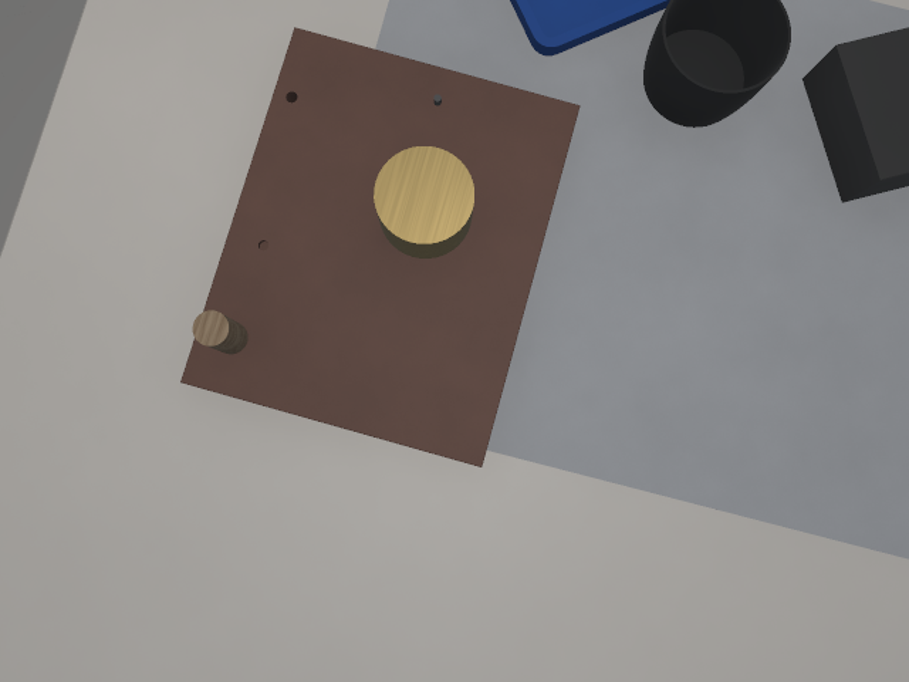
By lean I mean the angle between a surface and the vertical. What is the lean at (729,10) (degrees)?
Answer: Approximately 4°.
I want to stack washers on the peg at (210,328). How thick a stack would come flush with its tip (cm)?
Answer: Approximately 4 centimeters.
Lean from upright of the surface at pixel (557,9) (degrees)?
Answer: Approximately 90°.
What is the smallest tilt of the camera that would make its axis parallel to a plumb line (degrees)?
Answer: Approximately 7°.
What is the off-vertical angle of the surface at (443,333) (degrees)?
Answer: Approximately 90°.
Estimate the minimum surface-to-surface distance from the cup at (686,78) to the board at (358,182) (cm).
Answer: Approximately 4 centimeters.
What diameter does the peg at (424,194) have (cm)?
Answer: Approximately 5 centimeters.
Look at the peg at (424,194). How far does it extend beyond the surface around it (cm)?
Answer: Approximately 3 centimeters.
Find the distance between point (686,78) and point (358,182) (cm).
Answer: Approximately 18 centimeters.
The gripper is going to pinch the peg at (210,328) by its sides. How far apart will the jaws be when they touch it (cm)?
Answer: Approximately 2 centimeters.
